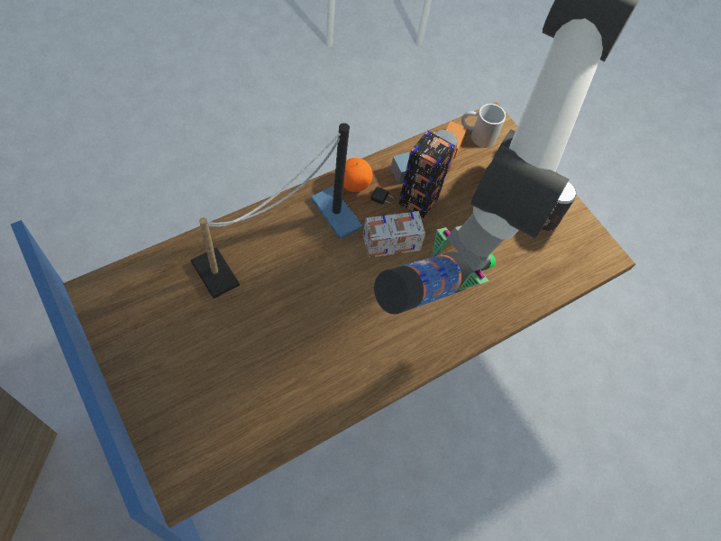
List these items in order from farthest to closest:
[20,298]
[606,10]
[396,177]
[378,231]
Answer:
[20,298]
[396,177]
[378,231]
[606,10]

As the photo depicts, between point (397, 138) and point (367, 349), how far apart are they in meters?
1.33

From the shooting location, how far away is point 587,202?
246.7 cm

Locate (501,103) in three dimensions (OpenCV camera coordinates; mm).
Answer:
(571, -676, 2671)

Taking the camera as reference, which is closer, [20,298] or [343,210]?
[343,210]

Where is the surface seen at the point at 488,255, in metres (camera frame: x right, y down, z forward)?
(0.224, -0.026, 1.150)

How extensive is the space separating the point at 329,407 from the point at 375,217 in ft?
1.40

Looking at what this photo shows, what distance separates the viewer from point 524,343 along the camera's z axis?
2170 millimetres

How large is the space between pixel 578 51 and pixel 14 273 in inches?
72.95

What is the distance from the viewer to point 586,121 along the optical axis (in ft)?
8.73

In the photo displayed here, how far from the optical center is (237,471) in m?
1.25

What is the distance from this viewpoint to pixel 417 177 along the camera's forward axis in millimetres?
1460

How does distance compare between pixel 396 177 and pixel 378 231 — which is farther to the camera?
pixel 396 177

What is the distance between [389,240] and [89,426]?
1107mm

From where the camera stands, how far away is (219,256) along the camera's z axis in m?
1.46

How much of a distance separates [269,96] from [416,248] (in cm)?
133.9

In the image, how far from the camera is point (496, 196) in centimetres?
103.4

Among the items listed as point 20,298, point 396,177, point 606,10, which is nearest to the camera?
point 606,10

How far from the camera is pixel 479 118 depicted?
162.7 centimetres

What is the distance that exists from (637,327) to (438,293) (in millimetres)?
1362

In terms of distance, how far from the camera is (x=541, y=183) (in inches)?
40.07

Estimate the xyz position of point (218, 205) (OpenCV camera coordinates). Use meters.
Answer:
(-0.500, -0.230, 2.325)

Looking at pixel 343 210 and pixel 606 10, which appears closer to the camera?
pixel 606 10
